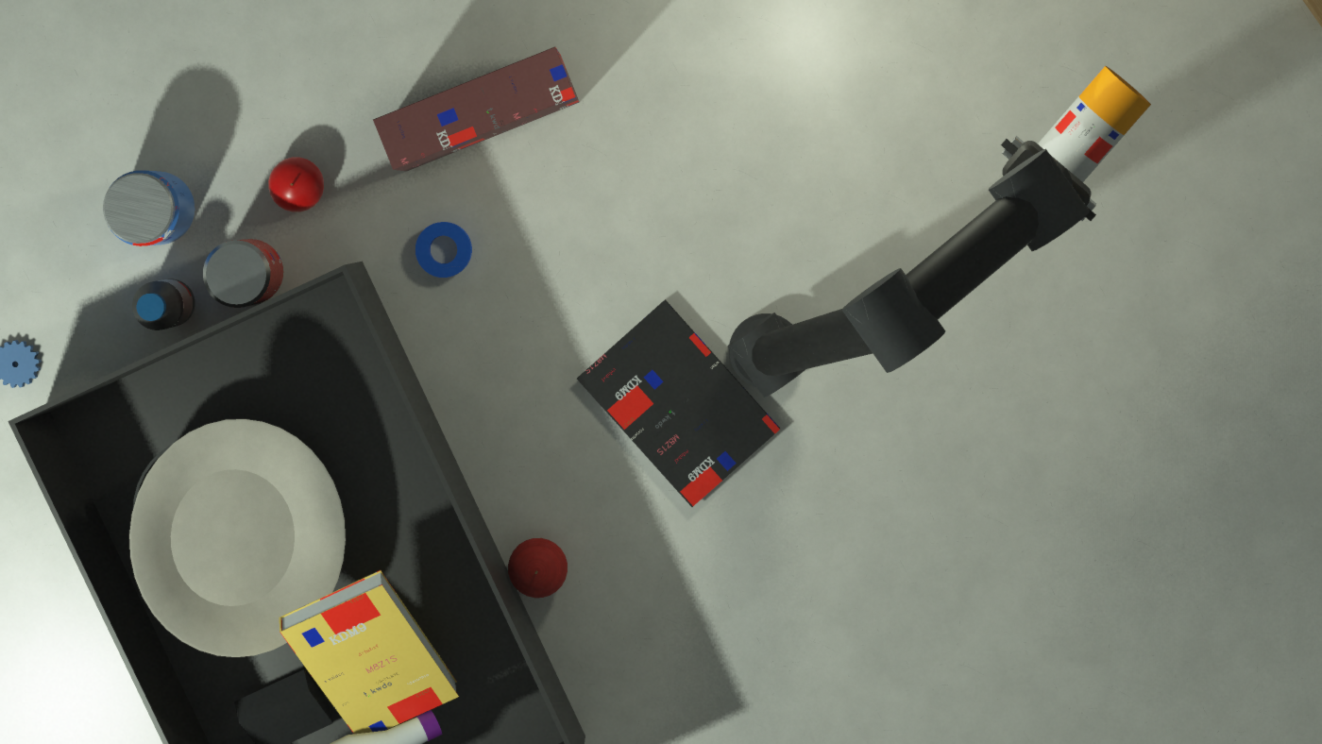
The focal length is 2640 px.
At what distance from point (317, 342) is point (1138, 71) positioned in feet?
3.209

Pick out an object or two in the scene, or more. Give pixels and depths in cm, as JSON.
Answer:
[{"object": "book", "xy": [368, 655], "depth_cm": 284.0}, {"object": "gear", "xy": [23, 361], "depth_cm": 298.7}]

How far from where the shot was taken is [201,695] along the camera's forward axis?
3021mm

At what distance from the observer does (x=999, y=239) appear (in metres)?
2.364

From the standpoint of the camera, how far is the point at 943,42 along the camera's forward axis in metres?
2.978

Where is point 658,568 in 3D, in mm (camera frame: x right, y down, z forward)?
(-3, 225, 3016)

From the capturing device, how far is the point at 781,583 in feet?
9.899

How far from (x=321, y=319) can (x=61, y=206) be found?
0.320 metres

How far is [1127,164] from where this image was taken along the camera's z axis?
2.987 m

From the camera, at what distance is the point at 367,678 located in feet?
9.374

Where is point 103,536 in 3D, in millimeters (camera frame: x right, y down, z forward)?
(-630, 186, 2980)

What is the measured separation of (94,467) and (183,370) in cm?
15.1

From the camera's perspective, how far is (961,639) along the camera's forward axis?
118.97 inches

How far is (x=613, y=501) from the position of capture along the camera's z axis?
118.54 inches

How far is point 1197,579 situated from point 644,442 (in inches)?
25.69
